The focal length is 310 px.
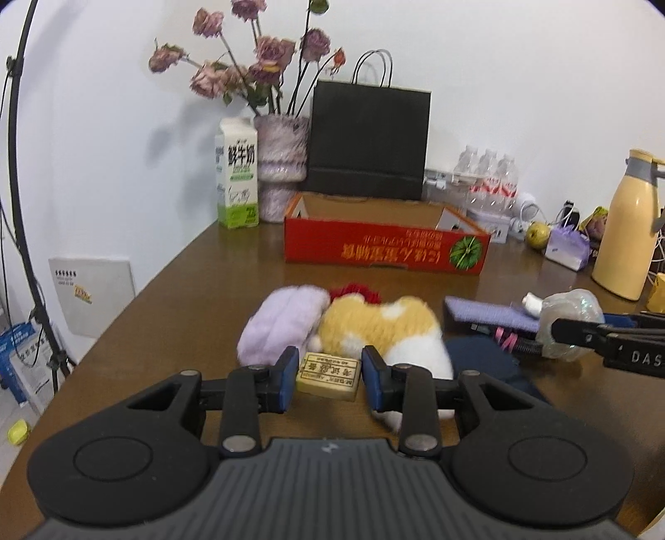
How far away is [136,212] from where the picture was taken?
0.764m

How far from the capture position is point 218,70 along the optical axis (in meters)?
0.454

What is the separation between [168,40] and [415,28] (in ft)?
2.148

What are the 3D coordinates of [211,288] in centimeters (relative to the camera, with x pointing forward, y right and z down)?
(38.2, -15.4, 1.5)

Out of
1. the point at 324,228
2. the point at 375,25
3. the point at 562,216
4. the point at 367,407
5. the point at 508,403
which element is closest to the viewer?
the point at 508,403

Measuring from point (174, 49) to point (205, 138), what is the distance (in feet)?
0.888

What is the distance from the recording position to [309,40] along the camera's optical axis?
457mm

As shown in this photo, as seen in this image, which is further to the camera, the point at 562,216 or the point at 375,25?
the point at 562,216

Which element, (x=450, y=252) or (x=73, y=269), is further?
(x=73, y=269)

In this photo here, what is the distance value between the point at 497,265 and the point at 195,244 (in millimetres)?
568

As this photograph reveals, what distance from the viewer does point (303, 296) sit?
0.860ft

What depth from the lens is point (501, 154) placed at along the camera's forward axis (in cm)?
72.6

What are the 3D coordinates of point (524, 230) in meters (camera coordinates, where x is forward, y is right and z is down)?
(0.747, 0.546, -0.131)

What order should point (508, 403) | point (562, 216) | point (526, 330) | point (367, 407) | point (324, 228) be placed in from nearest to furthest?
point (508, 403) → point (367, 407) → point (526, 330) → point (324, 228) → point (562, 216)

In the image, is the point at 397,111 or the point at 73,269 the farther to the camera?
the point at 73,269

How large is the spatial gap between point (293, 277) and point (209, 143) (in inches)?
20.11

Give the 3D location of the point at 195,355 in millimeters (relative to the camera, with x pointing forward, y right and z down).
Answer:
(261, -124, 73)

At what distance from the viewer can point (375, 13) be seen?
0.568 meters

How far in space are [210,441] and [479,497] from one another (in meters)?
0.187

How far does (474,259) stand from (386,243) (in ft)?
0.496

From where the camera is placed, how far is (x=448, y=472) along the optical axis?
5.1cm

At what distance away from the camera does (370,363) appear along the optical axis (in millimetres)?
121

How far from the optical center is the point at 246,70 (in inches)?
21.06
